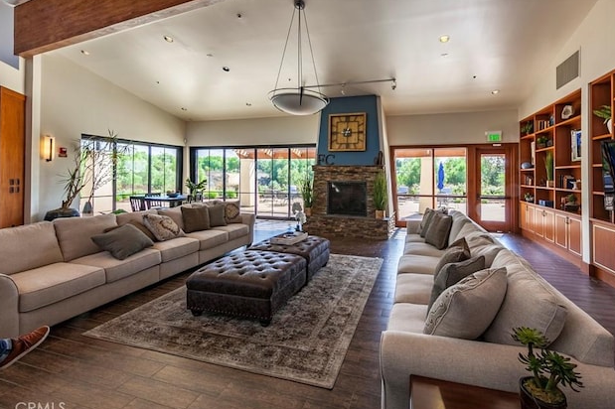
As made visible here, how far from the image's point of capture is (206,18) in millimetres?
5244

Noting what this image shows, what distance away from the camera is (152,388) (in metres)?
2.14

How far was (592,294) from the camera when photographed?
12.9 feet

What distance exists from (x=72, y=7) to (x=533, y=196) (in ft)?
31.0

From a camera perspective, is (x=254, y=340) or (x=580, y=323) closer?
(x=580, y=323)

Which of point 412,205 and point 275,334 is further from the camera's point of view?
point 412,205

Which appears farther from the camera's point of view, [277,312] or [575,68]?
[575,68]

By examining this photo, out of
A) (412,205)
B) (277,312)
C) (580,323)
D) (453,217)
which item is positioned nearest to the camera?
(580,323)

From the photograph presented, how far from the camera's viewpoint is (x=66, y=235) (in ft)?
11.8

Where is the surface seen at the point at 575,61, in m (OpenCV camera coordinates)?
(4.07, -2.18, 5.04)

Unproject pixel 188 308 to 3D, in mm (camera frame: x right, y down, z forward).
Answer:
(-1146, 999, 3225)

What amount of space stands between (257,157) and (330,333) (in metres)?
8.26

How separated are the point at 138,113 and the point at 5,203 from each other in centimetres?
421

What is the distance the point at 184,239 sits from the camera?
469 cm

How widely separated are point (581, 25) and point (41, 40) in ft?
26.6

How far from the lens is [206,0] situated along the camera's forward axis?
3919mm

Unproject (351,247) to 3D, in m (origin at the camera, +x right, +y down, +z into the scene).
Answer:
(0.86, 0.85, 6.58)

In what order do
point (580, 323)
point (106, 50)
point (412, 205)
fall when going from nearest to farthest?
1. point (580, 323)
2. point (106, 50)
3. point (412, 205)

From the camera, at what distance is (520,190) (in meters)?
8.10

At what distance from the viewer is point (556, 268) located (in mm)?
5096

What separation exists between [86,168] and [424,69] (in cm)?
748

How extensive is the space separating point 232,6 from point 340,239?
4923 millimetres

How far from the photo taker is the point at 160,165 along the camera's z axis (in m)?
9.98
